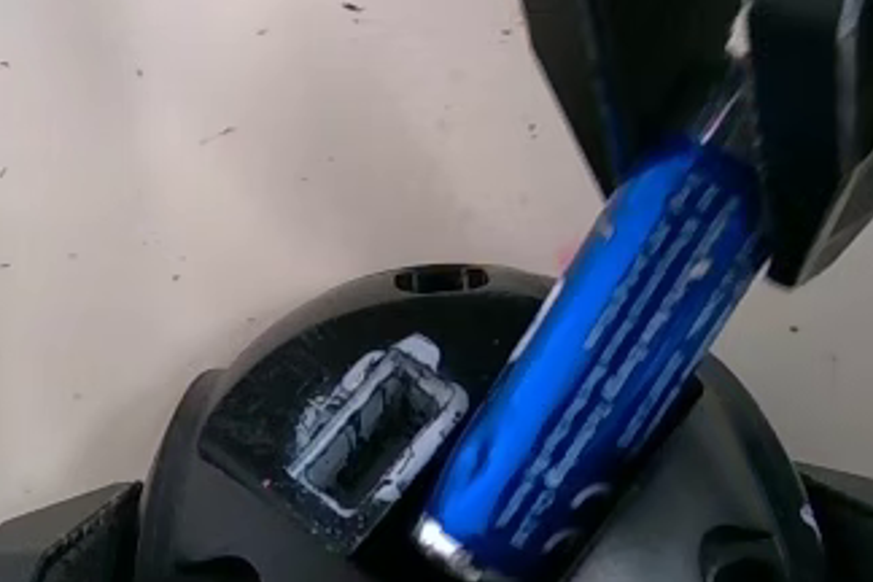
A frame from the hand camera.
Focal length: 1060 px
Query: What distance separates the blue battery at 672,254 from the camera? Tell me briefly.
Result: In this image, the depth of the blue battery at 672,254 is roughly 3.3 in.
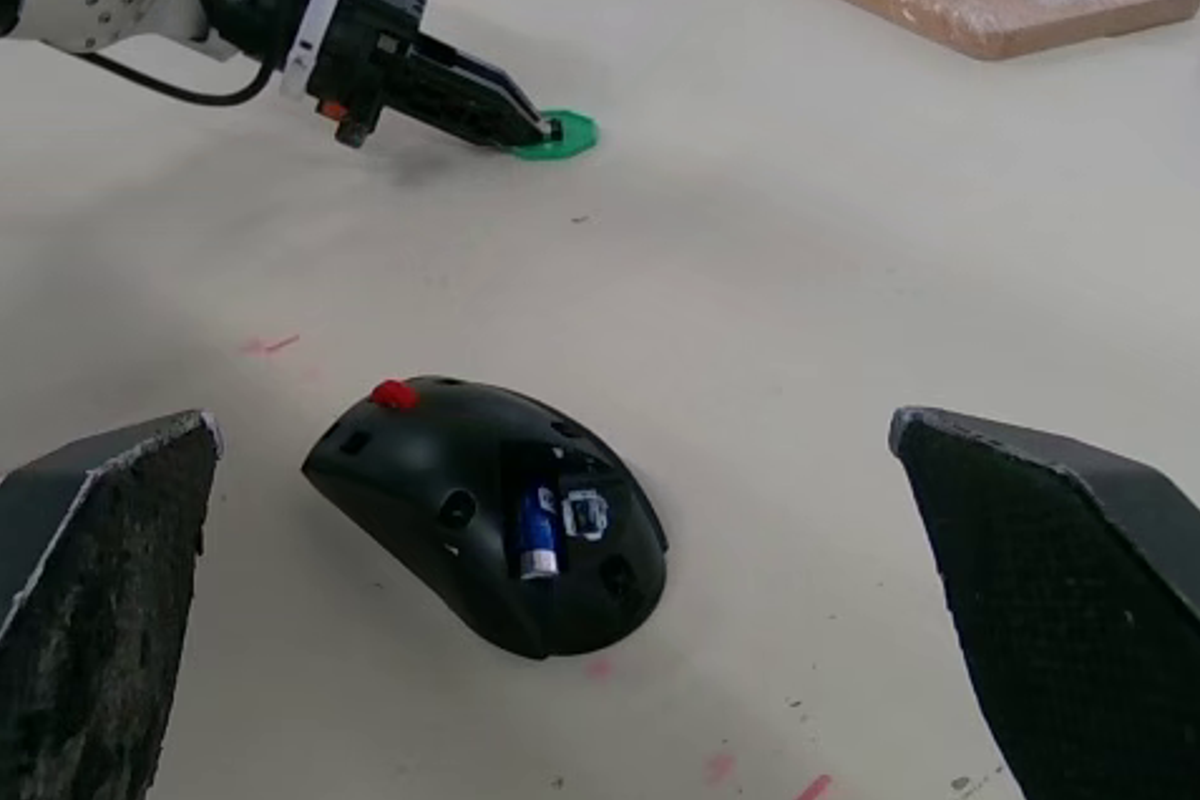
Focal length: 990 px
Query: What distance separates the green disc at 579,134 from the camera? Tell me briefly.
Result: In this image, the depth of the green disc at 579,134 is roughly 17.9 in.
